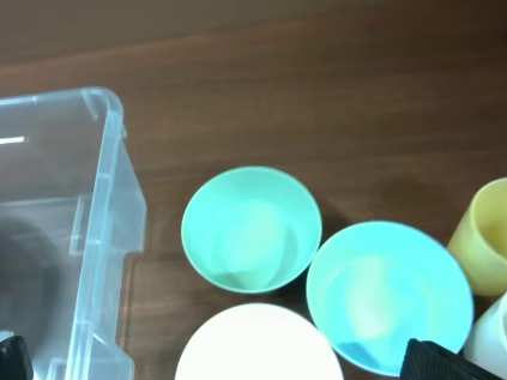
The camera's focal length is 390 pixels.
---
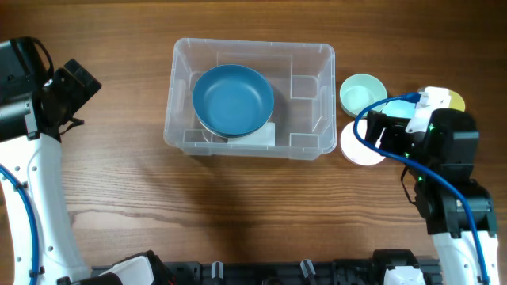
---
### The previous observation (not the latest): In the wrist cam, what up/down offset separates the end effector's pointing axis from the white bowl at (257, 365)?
down by 0.18 m

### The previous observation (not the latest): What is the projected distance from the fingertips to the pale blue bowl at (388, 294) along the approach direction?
around 0.21 m

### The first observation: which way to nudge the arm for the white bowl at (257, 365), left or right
right

